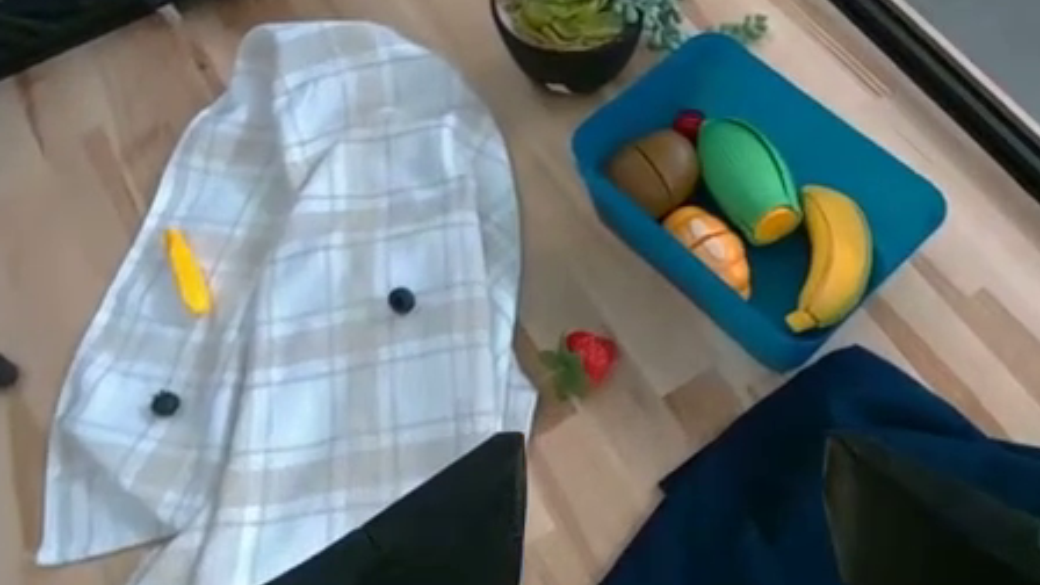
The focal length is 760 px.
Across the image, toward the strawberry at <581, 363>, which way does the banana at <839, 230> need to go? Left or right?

left

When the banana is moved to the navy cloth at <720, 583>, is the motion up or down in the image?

down

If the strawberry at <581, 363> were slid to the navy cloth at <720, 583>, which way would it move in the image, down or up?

down

